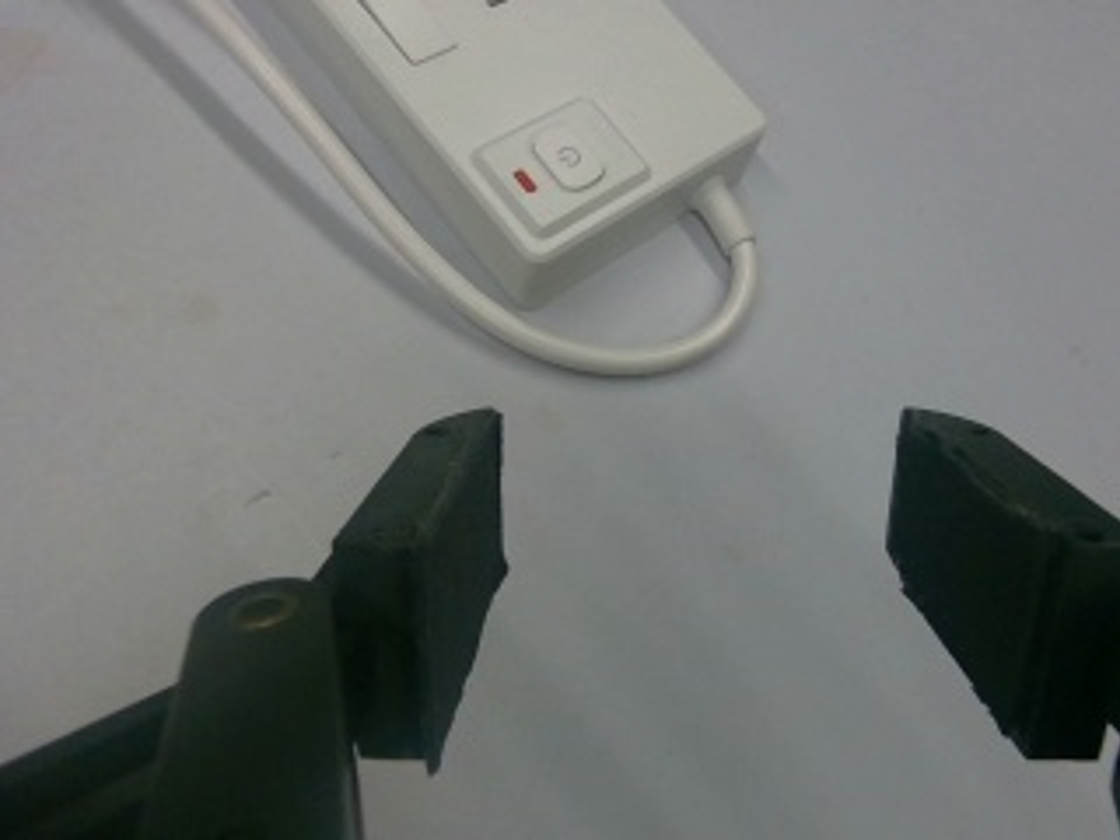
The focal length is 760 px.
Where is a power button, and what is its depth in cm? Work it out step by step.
Pixel: (565, 152)
Opposite edges: (541, 130), (593, 182)
Size in pixels = sqrt((593 - 541)**2 + (182 - 130)**2) = 74 px
Real size ~ 1.9 cm
Distance = focal length * real size / size in pixels = 760 * 1.9 / 74 = 19.5 cm
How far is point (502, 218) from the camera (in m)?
0.18
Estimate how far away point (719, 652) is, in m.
0.19
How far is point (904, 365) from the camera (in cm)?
22.8
